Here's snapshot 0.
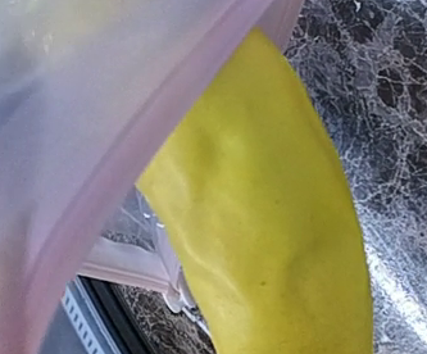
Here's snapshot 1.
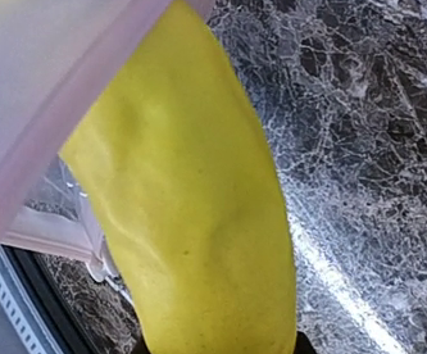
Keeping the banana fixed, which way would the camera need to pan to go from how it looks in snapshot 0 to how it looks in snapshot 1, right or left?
right
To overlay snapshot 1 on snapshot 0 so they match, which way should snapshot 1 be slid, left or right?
right
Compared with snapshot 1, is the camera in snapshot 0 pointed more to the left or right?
left
